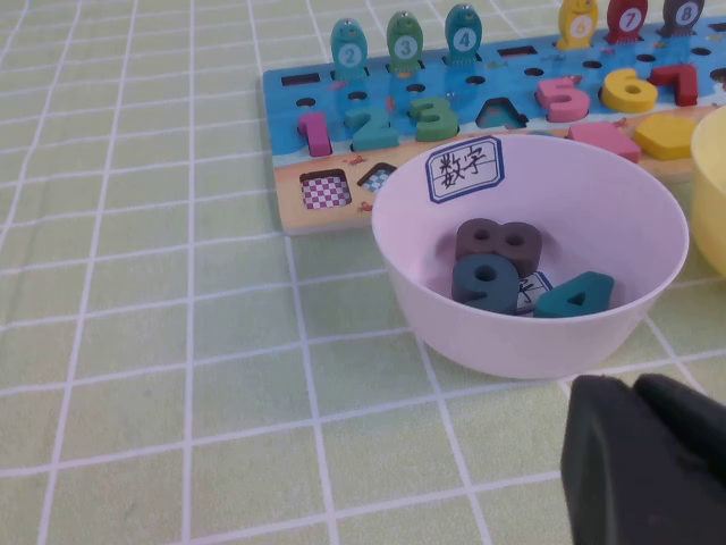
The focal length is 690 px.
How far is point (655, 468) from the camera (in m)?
0.082
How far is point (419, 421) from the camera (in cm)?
26.4
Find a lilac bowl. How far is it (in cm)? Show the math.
Location: (533, 340)
Opposite edges: (383, 256), (685, 256)
Span in pixels = 685 − 383 = 302 px
Real span ≈ 11.0 cm
Distance from the camera = focal length × real span / span in pixels = 690 × 11.0 / 302 = 25.1 cm
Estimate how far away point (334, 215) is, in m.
0.360
